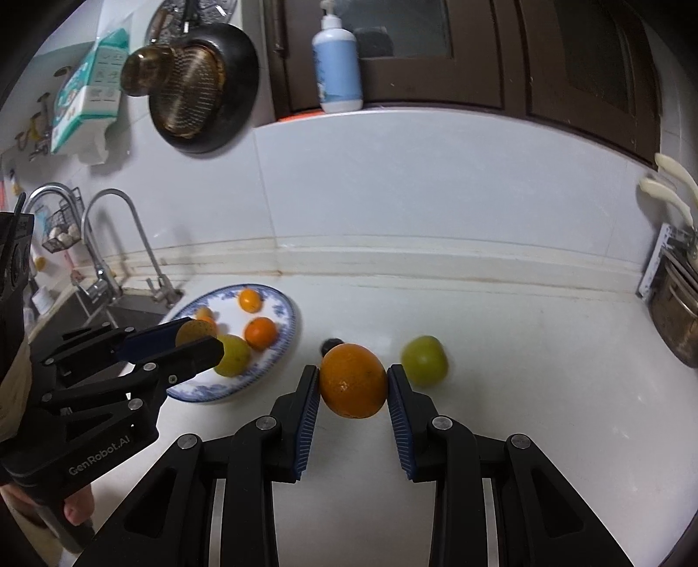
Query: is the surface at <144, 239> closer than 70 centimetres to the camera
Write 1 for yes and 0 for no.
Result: 1
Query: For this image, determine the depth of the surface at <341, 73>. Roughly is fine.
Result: It's roughly 26 centimetres from the lens.
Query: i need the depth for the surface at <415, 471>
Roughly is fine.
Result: Its depth is about 6 centimetres.
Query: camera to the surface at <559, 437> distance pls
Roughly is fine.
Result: It's about 18 centimetres away.
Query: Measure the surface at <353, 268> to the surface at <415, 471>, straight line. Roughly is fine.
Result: Just about 38 centimetres.
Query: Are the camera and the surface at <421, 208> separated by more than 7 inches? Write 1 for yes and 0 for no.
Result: 1
